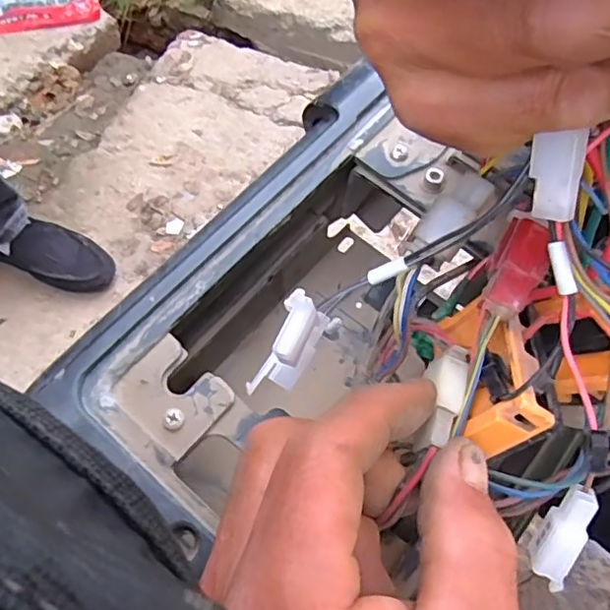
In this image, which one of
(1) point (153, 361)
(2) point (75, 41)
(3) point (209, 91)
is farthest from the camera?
(2) point (75, 41)

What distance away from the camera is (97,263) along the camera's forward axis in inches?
35.34

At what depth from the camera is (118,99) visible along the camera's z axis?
3.868 feet

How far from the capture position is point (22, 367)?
0.821 metres

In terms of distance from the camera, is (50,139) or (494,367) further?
(50,139)

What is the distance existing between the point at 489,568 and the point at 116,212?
3.139ft

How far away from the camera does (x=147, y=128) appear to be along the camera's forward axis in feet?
3.674

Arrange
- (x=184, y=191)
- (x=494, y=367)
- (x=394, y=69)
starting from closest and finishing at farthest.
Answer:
1. (x=394, y=69)
2. (x=494, y=367)
3. (x=184, y=191)

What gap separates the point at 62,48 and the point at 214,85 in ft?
1.243

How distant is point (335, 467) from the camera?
0.477 feet

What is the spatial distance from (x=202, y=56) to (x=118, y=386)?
114.6cm

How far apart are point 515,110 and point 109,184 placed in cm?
99.9

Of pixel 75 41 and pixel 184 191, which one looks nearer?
pixel 184 191

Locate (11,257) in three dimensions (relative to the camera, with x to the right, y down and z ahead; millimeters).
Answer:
(-446, -72, 886)

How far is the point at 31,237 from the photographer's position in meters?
0.887

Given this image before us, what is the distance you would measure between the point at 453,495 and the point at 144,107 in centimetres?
114.5

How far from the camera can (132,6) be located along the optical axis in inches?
58.30

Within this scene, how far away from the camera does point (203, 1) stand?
1.440 metres

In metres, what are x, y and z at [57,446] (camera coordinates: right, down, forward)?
(-0.039, 0.022, 0.093)

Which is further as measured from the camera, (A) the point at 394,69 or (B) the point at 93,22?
(B) the point at 93,22

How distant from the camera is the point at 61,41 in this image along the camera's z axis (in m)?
1.289

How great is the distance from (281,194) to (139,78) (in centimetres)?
106.9

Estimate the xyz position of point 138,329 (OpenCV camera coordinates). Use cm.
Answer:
(-6.9, 1.0, 24.2)
